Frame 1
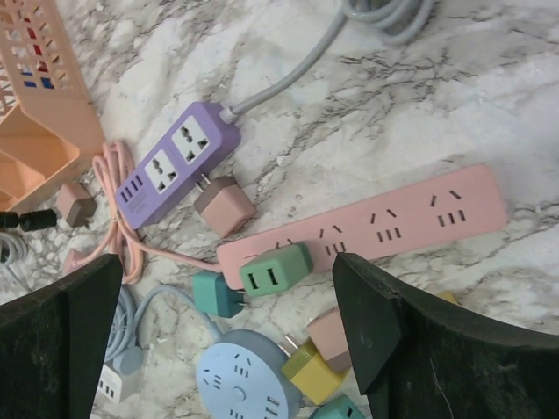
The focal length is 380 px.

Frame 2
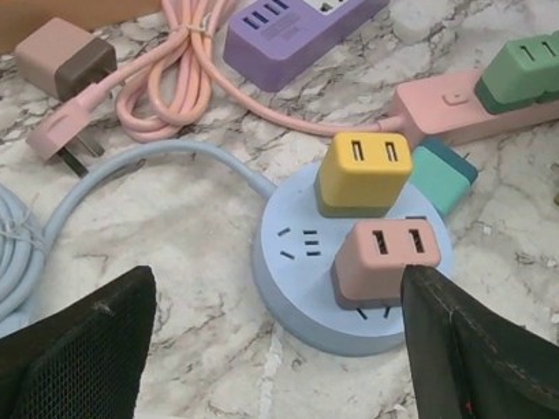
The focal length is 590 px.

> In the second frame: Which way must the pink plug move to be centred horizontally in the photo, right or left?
left
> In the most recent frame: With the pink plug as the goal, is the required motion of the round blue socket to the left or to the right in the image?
right
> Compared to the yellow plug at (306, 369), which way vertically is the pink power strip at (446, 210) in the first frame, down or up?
up
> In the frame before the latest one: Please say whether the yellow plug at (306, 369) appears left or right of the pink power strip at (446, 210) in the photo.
left
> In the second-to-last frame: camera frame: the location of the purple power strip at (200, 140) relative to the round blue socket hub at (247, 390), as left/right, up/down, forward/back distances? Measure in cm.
left by 4.2cm, up by 23.8cm, back by 2.6cm
